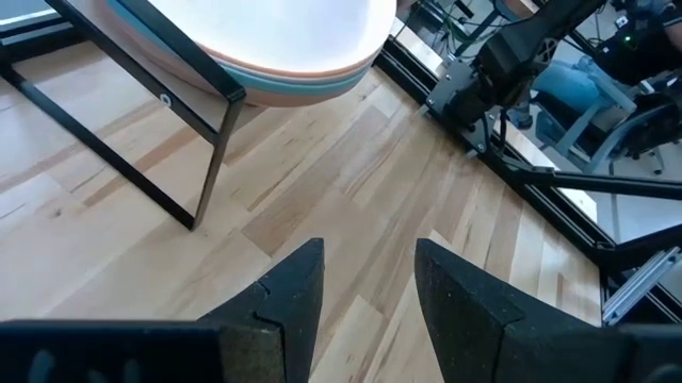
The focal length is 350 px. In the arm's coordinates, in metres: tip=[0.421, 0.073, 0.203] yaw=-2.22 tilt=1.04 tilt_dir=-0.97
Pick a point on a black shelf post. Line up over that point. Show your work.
Black shelf post: at (214, 160)
Spot straight below the gripper: (228, 360)
Error right in the picture ≈ -0.051 m
Error up in the picture ≈ 0.086 m
Picture right, in the arm's axes = (cos(yaw), sin(yaw)) = (cos(-2.22), sin(-2.22)) = (-0.605, -0.797)
Picture up, in the arm's axes = (-sin(yaw), cos(yaw)) = (0.797, -0.605)
Move = error right · picture right + error up · picture up = -0.051 · (-0.605, -0.797) + 0.086 · (0.797, -0.605) = (0.099, -0.011) m
Goal = tip + move = (0.421, 0.073) + (0.099, -0.011) = (0.520, 0.062) m
Length of the move = √(0.099² + (-0.011)²) = 0.100 m
Lined up before moving (within 0.02 m)? 0.100 ≥ 0.02, so no
